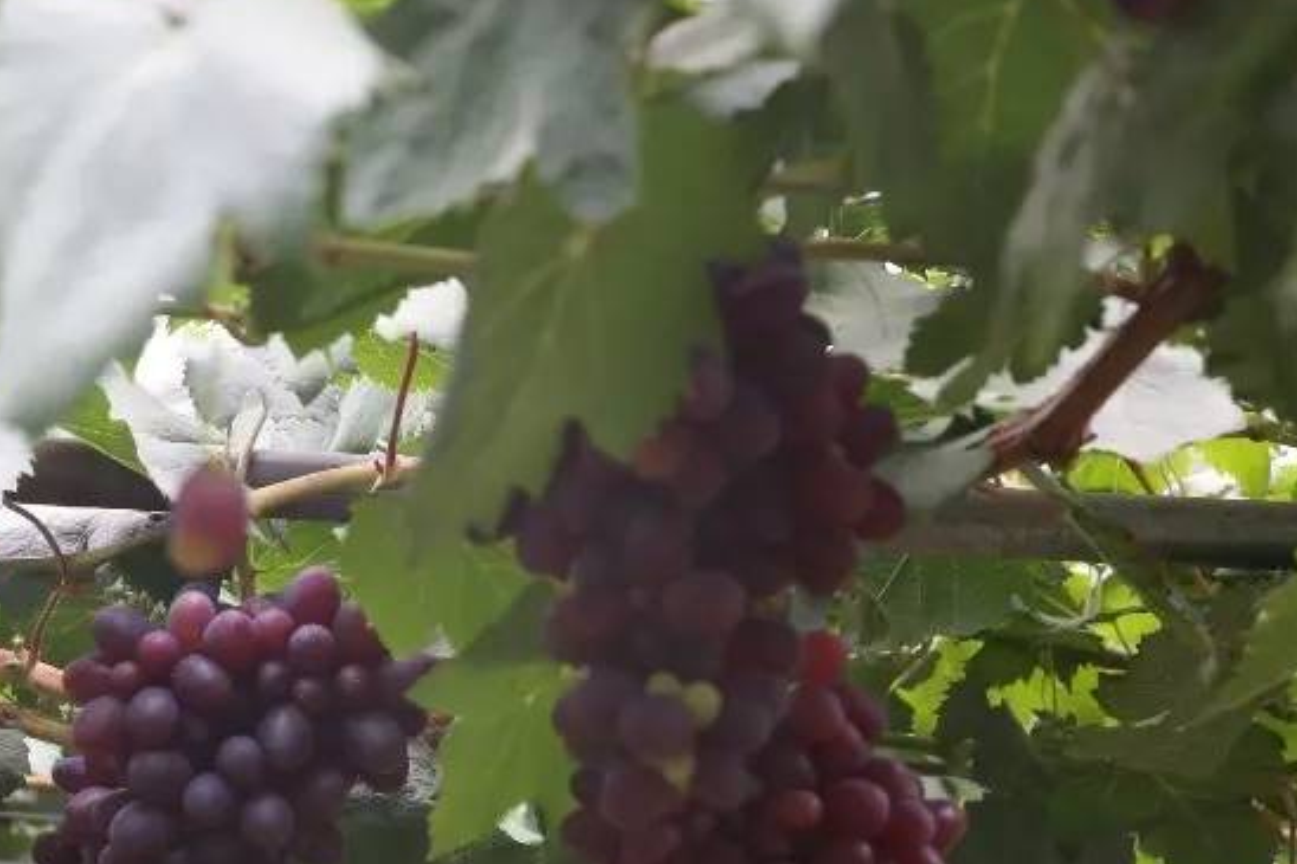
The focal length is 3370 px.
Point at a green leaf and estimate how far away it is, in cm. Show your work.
Pixel: (583, 320)
Endpoints: (420, 531), (725, 131)
Span in pixels = √((725 − 420)² + (531 − 131)²) = 503 px
True span ≈ 13.4 cm
Depth = focal length × true span / span in pixels = 3370 × 13.4 / 503 = 89.8 cm
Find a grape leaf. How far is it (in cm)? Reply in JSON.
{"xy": [128, 159], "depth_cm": 80.9}
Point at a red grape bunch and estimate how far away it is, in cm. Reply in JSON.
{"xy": [701, 571], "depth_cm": 95.8}
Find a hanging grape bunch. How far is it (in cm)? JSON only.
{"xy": [734, 716], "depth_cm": 98.5}
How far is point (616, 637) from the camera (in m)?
0.976
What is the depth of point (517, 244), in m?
0.875
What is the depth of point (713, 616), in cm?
95.8
